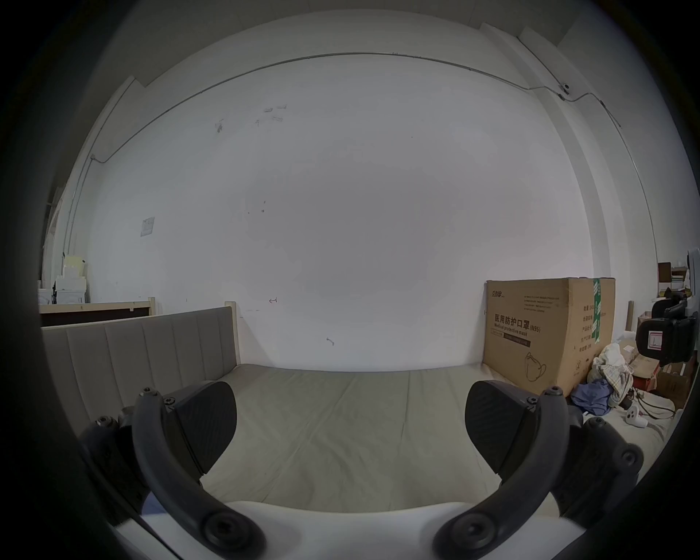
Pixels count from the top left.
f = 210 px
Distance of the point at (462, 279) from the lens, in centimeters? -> About 108.8cm from the camera.
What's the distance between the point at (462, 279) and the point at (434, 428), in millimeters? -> They're about 832mm apart.
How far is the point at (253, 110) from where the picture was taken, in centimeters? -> Roughly 120.3cm from the viewpoint.
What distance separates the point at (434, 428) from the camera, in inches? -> 20.8in or so.
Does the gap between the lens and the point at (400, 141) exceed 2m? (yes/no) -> no
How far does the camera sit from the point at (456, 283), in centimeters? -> 109.0cm or so.
